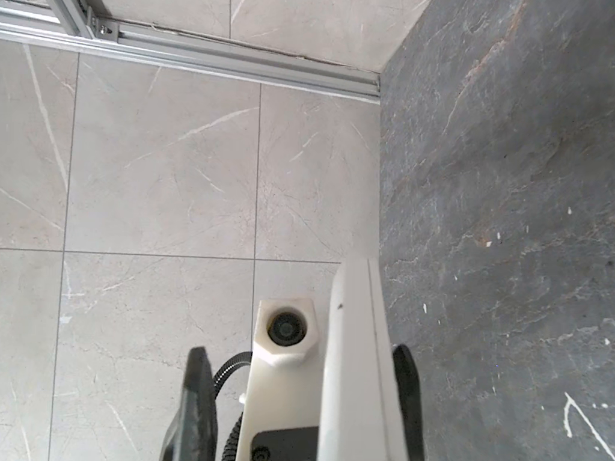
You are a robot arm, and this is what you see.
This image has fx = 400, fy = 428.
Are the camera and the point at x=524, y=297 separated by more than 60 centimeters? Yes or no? No.
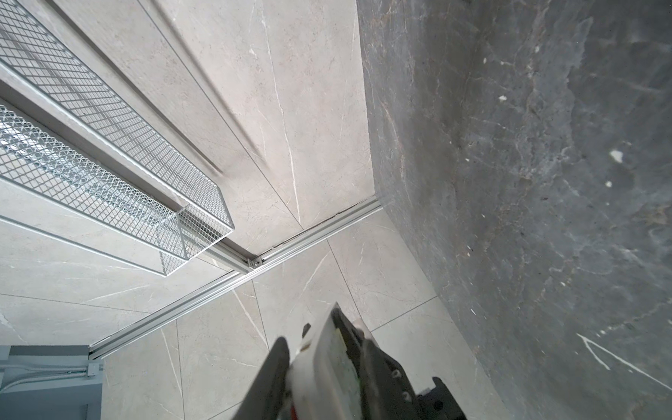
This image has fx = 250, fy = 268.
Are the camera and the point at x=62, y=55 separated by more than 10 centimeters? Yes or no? Yes.
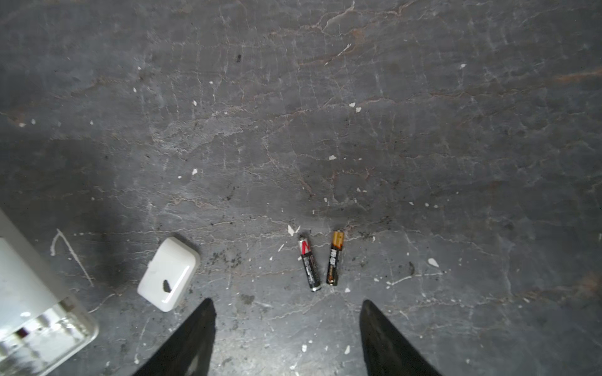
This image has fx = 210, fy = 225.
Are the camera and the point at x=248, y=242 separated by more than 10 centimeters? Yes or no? Yes.
